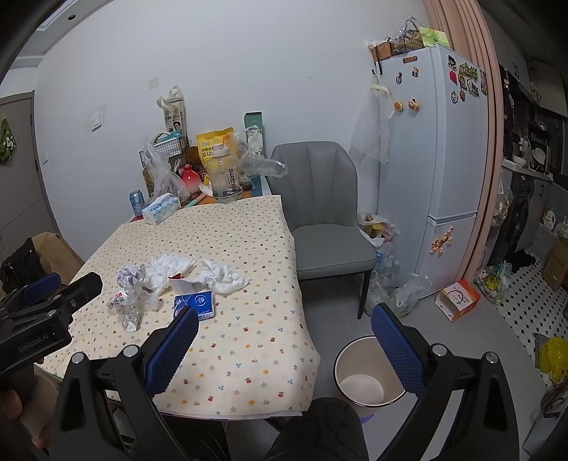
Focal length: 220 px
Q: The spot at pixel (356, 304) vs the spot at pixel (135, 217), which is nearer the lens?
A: The spot at pixel (135, 217).
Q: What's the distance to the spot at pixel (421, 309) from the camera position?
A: Depth: 111.6 centimeters.
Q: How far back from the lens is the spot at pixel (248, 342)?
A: It's roughly 29.3 centimeters from the lens.
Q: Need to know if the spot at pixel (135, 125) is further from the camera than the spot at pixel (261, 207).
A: yes
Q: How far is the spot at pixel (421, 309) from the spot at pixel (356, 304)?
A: Close to 43.3 centimeters.
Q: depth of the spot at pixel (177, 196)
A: Its depth is about 83.9 centimeters.
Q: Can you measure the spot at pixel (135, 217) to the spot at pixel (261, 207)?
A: My estimate is 62.7 centimeters.
